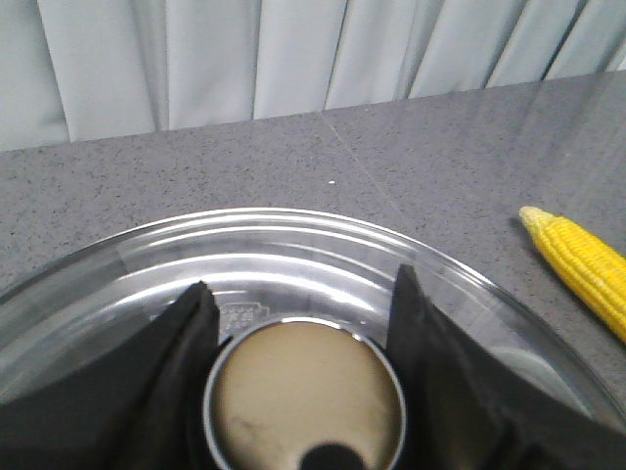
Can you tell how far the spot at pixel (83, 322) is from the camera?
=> about 7.9 inches
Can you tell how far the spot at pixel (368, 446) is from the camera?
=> about 3.4 inches
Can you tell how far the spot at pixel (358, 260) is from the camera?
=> about 8.4 inches
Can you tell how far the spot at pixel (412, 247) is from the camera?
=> about 8.2 inches
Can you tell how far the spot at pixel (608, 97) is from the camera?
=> about 28.6 inches
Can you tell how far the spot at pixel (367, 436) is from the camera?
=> about 3.4 inches
